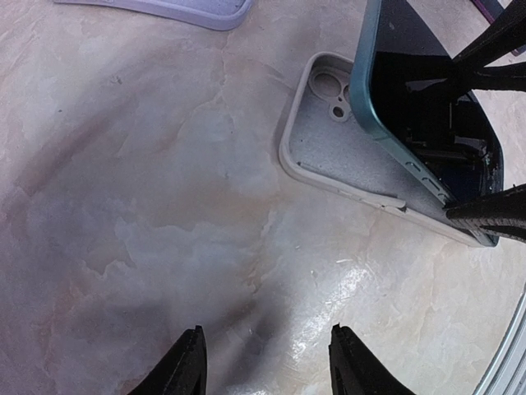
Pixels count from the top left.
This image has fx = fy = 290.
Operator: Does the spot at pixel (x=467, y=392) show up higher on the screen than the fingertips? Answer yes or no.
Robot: No.
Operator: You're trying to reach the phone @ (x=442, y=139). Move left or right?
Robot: Right.
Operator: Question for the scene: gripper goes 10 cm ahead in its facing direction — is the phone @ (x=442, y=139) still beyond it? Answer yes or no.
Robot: No.
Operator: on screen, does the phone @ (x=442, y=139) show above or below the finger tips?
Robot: Above.
